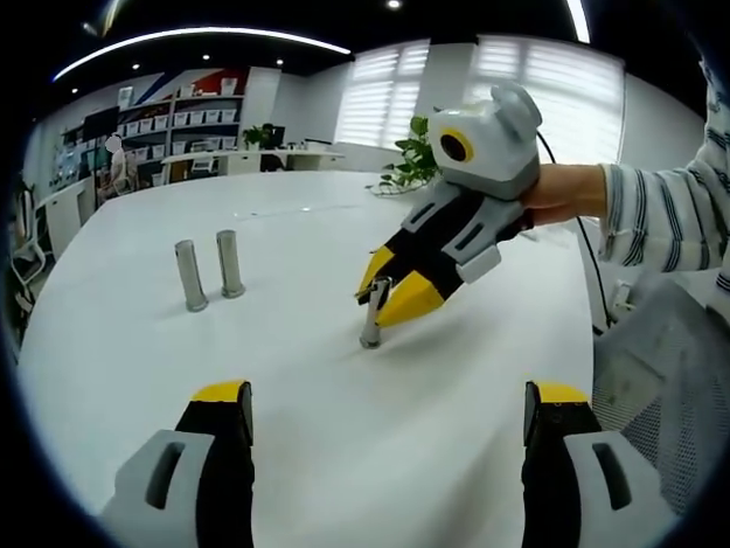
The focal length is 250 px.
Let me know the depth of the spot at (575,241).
1.04 m
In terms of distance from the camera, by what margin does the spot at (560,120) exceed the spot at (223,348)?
1.23 m
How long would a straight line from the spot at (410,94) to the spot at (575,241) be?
2.68 m
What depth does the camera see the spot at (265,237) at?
0.36 m
